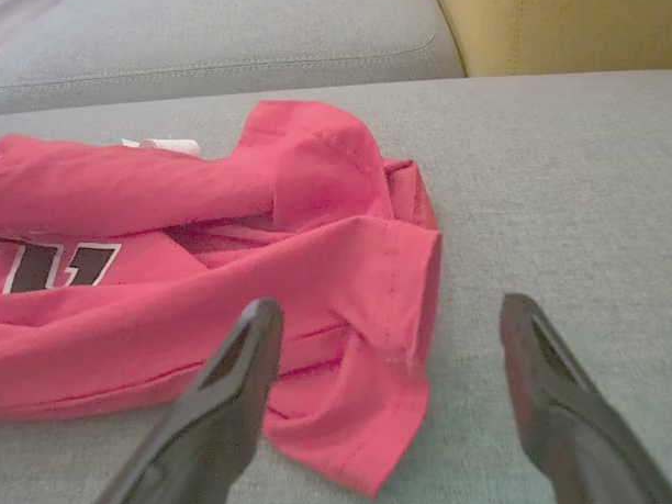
Distance of the spot at [585, 441] from the lens?
=> 7.3 centimetres.
Judging from the image, how far is the spot at [484, 33] from the spot at [633, 495]?
=> 56.7 centimetres.
What depth does the camera see the spot at [633, 495] at?
=> 6.3 centimetres.
Which has more distance from the camera: the spot at [405, 93] or the spot at [224, 257]?
=> The spot at [405, 93].
